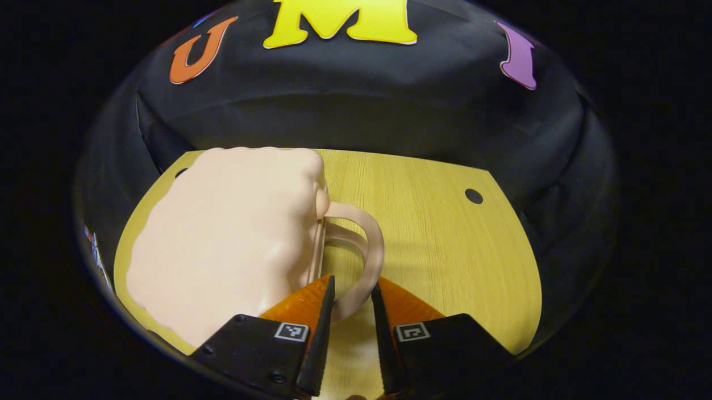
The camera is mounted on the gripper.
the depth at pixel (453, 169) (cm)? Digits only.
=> 41.5
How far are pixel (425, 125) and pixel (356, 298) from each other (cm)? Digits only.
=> 42.2
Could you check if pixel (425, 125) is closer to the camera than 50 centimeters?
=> Yes.
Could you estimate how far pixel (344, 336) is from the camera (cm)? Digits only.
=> 16.2
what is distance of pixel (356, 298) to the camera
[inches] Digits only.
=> 5.0
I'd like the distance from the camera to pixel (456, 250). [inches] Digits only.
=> 10.1
